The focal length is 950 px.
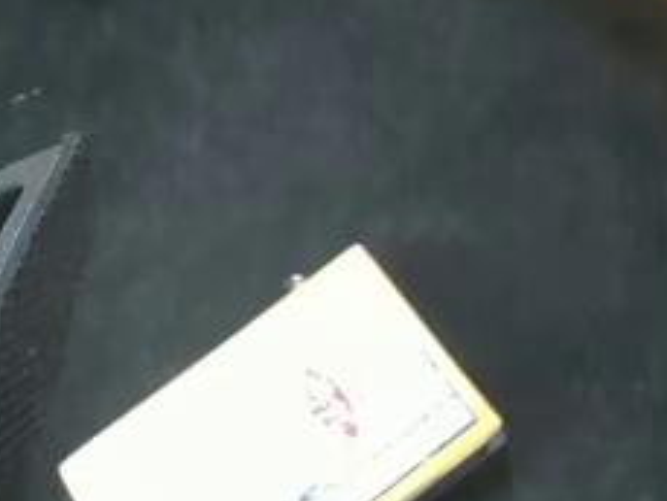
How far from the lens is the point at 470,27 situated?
0.954 ft

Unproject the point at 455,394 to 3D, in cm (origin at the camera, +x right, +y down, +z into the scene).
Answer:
(3.0, 3.5, 23.2)

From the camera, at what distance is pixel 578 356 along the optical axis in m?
0.24

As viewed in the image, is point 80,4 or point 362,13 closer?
point 362,13

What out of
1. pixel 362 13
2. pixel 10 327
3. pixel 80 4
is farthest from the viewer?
pixel 80 4

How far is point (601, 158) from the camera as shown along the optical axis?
0.868 ft

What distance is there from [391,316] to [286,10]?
0.12 meters

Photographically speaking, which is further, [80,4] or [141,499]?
[80,4]

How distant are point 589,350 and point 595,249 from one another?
0.03 m

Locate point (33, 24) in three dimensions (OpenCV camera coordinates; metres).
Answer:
(-0.104, -0.079, 0.330)

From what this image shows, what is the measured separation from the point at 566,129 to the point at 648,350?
6.9cm

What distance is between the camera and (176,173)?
0.29 metres

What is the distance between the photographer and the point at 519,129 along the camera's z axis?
0.899 ft

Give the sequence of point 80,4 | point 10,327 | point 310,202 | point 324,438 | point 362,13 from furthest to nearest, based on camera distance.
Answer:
point 80,4 → point 362,13 → point 310,202 → point 324,438 → point 10,327

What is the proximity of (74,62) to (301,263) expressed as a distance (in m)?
0.11

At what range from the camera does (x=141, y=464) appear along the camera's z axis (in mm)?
244

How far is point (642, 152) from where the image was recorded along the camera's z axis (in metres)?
0.26

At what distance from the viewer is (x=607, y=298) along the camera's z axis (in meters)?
0.25

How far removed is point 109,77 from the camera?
31.4 centimetres

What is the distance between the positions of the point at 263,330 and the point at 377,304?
0.03 m

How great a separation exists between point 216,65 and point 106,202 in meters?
0.06

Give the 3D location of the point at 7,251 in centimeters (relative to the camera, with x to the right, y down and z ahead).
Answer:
(-3.5, 0.0, 10.4)

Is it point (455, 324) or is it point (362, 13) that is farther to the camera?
point (362, 13)
